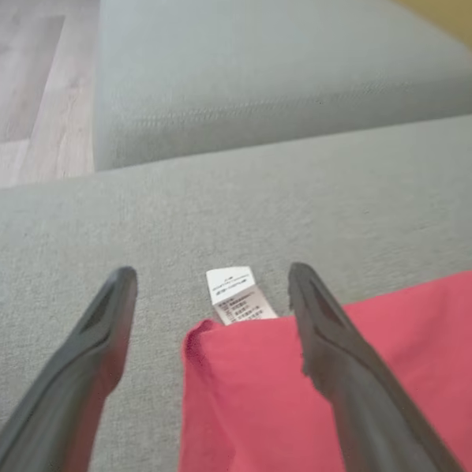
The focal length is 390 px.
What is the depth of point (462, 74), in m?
0.51
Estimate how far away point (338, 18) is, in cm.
57.0
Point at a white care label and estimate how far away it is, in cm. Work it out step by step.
Pixel: (241, 304)
Edge pixels: (211, 299), (261, 290)
Size in the image = sqrt((261 - 211)^2 + (299 - 290)^2) = 51 px
Physical size: about 2.8 cm
Depth = focal length * physical size / size in the image = 390 * 2.8 / 51 = 21.4 cm
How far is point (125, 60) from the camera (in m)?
0.55
